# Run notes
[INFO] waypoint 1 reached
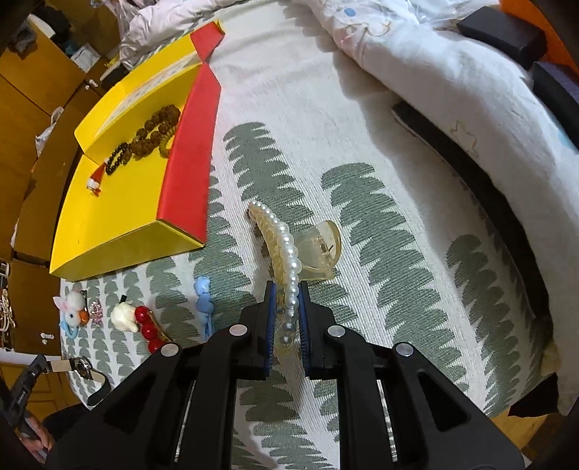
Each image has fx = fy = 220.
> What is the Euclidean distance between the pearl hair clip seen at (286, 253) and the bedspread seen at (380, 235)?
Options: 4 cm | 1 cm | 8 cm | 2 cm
8 cm
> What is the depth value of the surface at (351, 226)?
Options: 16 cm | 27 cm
16 cm
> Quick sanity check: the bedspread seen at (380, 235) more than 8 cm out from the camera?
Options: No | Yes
Yes
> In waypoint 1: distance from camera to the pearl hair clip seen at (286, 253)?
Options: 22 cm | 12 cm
12 cm
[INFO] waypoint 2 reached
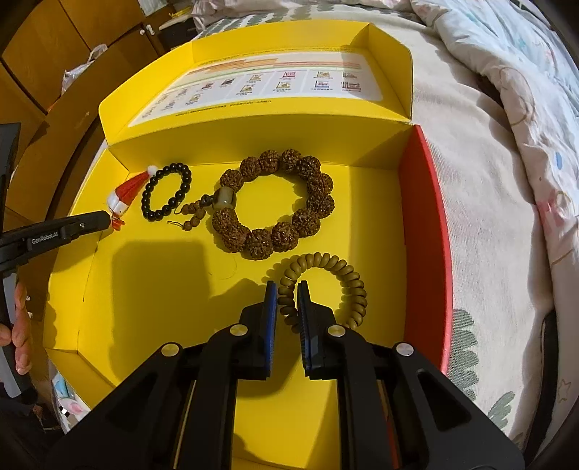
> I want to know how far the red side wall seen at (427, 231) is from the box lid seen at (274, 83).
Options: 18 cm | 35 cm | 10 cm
18 cm
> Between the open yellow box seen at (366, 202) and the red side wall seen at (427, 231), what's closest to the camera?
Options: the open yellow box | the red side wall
the red side wall
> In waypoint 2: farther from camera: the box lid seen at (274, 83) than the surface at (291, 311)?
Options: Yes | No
Yes
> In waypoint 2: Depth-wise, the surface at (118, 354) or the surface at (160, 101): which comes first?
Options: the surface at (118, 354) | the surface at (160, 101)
the surface at (118, 354)
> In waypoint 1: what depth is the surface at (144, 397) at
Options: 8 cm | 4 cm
4 cm
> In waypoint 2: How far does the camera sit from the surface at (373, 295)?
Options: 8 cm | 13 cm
13 cm
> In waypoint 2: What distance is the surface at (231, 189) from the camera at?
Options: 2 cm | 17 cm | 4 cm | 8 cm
17 cm
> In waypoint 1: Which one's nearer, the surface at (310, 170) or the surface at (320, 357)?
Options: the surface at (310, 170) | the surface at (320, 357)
the surface at (320, 357)
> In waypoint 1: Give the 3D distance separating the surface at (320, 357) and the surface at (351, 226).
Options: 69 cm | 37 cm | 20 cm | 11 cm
11 cm
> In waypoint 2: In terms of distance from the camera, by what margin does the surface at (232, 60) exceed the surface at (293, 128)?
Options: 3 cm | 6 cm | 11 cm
11 cm
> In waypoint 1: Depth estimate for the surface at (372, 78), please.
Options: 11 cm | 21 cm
21 cm
